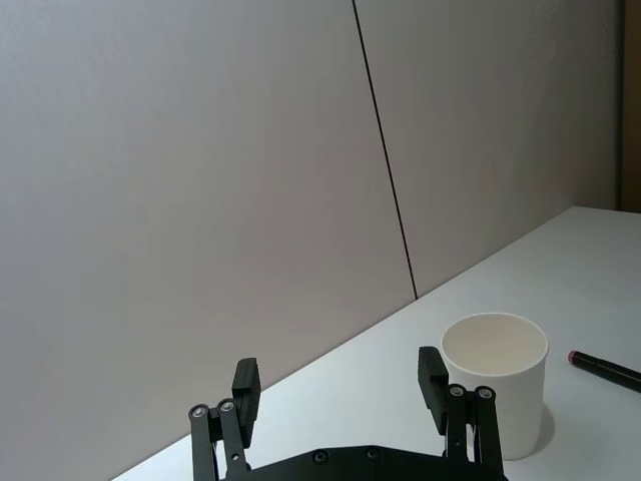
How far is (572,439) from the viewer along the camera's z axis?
35.3 cm

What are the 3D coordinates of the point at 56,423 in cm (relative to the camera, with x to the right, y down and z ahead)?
(-27.9, 19.8, 41.1)

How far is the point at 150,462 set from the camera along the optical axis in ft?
1.488

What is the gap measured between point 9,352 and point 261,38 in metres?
0.413

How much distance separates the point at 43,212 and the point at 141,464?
306 millimetres

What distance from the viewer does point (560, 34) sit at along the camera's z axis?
0.669 meters

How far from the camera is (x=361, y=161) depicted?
53.6 cm

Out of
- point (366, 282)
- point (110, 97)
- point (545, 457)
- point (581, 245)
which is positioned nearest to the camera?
point (545, 457)

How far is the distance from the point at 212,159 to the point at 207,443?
0.343m

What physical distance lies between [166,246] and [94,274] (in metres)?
0.075

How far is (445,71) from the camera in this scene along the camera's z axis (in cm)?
57.2

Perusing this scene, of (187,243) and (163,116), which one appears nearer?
(163,116)

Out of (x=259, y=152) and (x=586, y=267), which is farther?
(x=586, y=267)

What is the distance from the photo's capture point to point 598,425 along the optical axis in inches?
14.19

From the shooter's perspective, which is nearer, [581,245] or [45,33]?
[45,33]

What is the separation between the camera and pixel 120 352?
43.0 centimetres

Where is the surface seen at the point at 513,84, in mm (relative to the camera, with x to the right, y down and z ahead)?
(313, -246, 642)

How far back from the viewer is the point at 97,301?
1.343 feet

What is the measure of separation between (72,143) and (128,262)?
128mm

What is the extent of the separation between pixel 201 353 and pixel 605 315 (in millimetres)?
502

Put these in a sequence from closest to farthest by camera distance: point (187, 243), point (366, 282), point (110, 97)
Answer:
point (110, 97), point (187, 243), point (366, 282)

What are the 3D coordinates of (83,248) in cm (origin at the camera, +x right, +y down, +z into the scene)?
(-24.0, 1.3, 39.4)

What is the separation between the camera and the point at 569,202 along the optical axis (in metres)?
0.782
